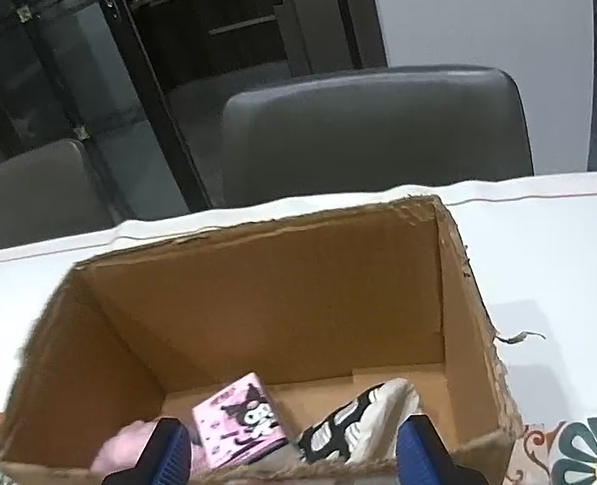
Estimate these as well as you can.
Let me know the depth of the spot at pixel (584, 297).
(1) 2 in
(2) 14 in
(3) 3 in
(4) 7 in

(2) 14 in

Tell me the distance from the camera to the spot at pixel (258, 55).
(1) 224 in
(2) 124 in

(2) 124 in

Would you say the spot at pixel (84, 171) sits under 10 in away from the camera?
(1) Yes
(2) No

(2) No

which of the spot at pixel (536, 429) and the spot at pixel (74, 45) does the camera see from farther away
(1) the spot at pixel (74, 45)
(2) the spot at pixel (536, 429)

(1) the spot at pixel (74, 45)

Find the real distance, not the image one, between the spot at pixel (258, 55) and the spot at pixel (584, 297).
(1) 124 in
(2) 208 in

(1) 124 in

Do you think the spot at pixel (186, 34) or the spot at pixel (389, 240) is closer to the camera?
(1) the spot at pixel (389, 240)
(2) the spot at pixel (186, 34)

(1) the spot at pixel (389, 240)

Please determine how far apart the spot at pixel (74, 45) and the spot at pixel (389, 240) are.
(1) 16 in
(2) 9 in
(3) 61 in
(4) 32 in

(3) 61 in

